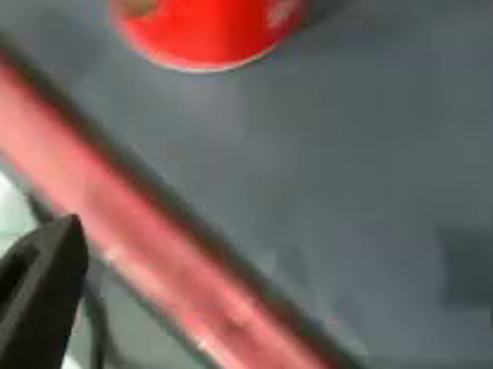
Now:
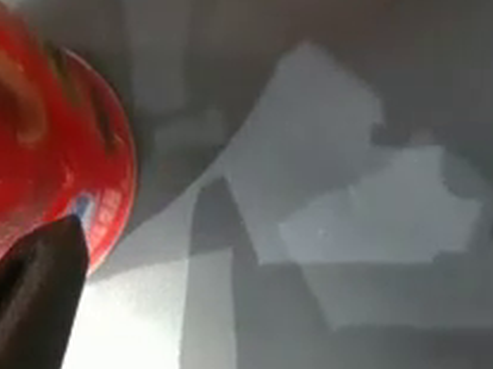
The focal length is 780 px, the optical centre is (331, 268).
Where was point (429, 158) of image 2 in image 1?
out of view
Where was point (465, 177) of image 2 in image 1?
out of view
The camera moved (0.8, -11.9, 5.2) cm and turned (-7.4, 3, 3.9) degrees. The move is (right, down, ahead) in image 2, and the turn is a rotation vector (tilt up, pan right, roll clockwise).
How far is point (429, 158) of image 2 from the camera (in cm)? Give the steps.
In image 1: out of view, so can't triangulate
Depth ≈ 20.4 cm
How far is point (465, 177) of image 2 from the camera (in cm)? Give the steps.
In image 1: out of view, so can't triangulate
Depth ≈ 20.4 cm
